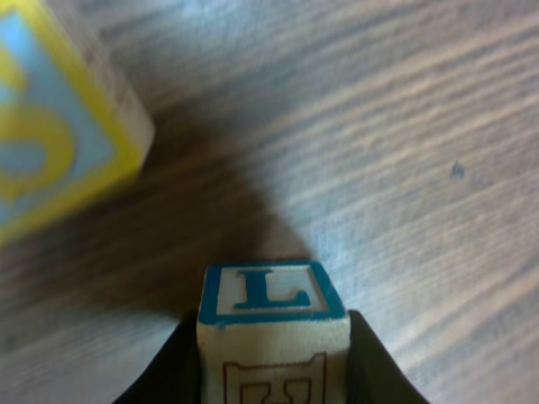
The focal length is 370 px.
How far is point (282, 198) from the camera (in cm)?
9.7
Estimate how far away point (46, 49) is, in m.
0.049
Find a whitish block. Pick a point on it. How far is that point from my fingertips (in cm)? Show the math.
Where the fingertips would meet: pixel (264, 331), depth ~ 9.5 cm
Whitish block: pixel (273, 321), depth ~ 7.1 cm
Forward = object depth - fingertip depth = 7.1 - 9.5 = -2.4 cm
Right of the fingertips ~ 0.2 cm
Down from the fingertips ~ -1.0 cm
Total distance = sqrt(forward**2 + right**2 + down**2) = sqrt((-2.4)**2 + 0.2**2 + (-1.0)**2) = 2.6 cm
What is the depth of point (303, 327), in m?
0.072
